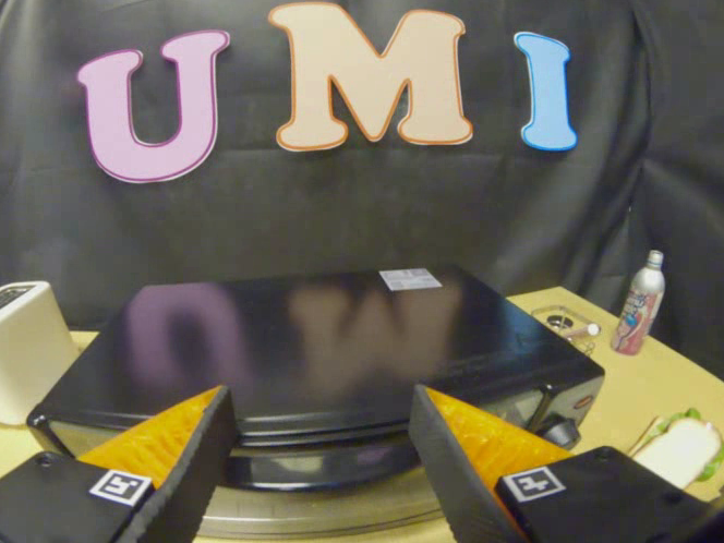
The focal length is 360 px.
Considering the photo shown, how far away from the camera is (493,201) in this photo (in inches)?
26.92

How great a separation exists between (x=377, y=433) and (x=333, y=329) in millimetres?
100

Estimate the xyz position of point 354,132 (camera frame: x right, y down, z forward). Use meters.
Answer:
(-0.008, -0.267, 0.559)

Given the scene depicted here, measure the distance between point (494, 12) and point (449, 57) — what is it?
20.2 centimetres

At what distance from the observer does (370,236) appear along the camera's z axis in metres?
0.645

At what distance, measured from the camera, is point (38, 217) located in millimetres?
467

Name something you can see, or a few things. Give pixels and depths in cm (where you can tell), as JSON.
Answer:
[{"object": "sandwich", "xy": [679, 450]}, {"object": "small clear container", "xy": [564, 322]}, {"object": "toaster oven", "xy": [324, 349], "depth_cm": 21.0}, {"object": "bottle", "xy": [639, 304]}, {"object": "door", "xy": [306, 466]}, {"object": "white toaster", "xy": [1, 349]}]

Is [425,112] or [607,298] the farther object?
[607,298]

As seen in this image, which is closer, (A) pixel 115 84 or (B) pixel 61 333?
(B) pixel 61 333

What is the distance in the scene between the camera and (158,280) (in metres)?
0.580

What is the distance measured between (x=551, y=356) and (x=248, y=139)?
53.7cm

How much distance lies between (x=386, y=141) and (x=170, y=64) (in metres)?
0.407

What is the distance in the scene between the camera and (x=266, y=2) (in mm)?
420

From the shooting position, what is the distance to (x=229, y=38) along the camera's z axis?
17.09 inches

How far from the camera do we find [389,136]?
57.9cm

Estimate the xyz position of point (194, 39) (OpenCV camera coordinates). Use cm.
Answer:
(-26.5, -43.9, 41.9)

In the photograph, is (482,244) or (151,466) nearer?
(151,466)

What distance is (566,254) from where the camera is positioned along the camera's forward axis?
2.577ft
